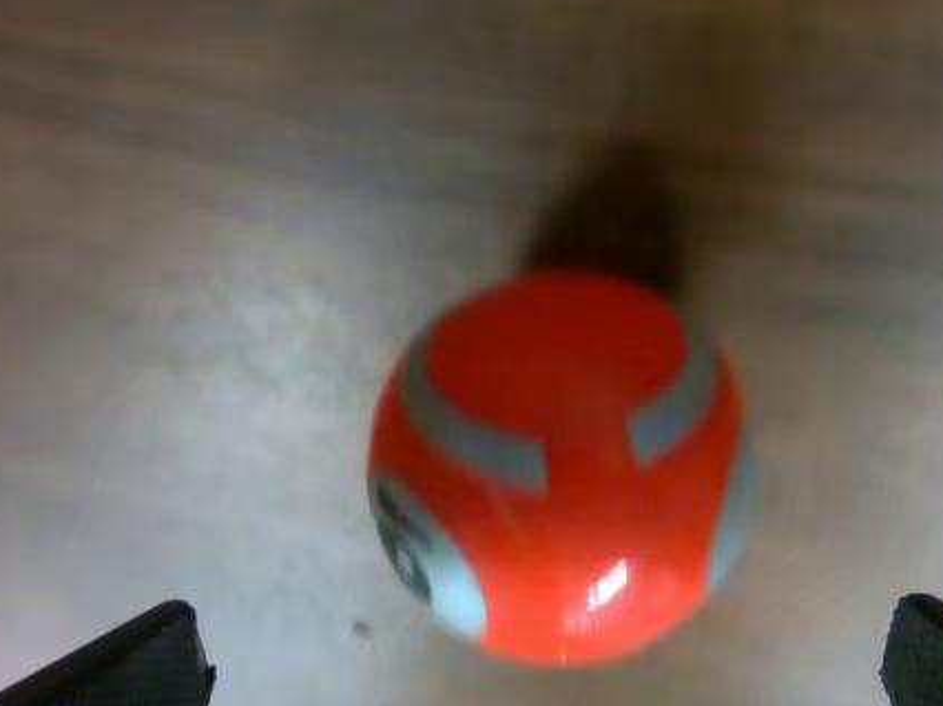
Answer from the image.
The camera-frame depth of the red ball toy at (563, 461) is 0.09 m.
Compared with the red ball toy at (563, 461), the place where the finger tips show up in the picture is lower.
